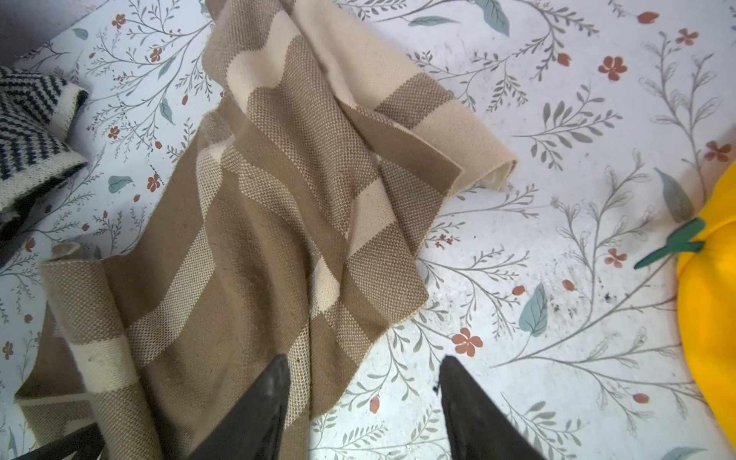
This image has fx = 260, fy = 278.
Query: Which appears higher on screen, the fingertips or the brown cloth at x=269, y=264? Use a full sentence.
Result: In the photo, the brown cloth at x=269, y=264 appears higher than the fingertips.
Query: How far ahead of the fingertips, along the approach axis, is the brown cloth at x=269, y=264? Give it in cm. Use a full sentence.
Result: In the pointing direction, the distance still to close between the jaws and the brown cloth at x=269, y=264 is 9.9 cm.
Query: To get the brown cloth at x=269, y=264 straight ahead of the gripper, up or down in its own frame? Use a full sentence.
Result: For pointing at the brown cloth at x=269, y=264, the required vertical shift in the end effector's frame is down.
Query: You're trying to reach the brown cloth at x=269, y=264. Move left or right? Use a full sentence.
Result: To center on the brown cloth at x=269, y=264, the arm must translate left.
